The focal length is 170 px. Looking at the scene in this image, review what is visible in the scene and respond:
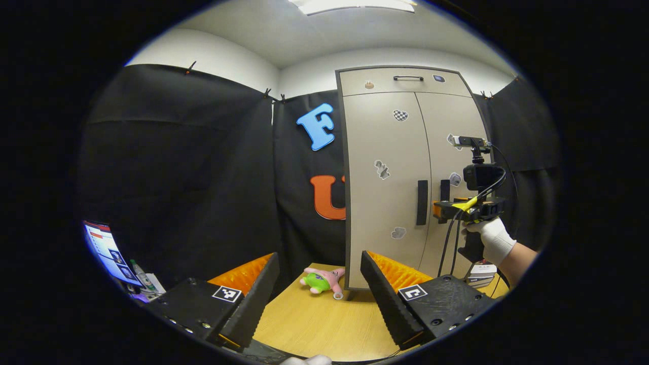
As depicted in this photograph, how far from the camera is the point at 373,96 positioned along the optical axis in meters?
0.487

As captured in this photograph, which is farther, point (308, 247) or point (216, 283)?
point (308, 247)

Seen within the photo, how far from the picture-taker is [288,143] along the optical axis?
3.610 ft

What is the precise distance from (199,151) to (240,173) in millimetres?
286

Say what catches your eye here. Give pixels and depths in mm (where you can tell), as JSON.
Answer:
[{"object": "table", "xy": [303, 325]}, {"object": "lit screen", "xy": [106, 251]}, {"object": "handle", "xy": [408, 77], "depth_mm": 432}, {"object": "beige shoe cabinet", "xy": [385, 152], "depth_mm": 490}]

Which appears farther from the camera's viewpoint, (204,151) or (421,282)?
(204,151)

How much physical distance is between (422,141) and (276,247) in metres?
1.093

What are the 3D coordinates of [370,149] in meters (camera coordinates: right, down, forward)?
(0.153, -0.132, 0.505)

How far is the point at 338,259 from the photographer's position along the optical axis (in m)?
1.045

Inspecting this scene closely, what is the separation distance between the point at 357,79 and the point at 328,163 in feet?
2.085

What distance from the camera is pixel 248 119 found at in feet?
2.911

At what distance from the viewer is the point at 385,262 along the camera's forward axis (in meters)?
0.121

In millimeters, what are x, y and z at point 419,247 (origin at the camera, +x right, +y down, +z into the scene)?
(337, 251, 458)

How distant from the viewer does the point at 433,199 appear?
437mm

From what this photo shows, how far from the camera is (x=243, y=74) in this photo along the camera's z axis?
1.065 metres

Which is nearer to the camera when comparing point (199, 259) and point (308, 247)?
point (199, 259)

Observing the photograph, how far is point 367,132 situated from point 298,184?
2.280 ft

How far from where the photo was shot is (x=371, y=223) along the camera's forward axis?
51.8 centimetres
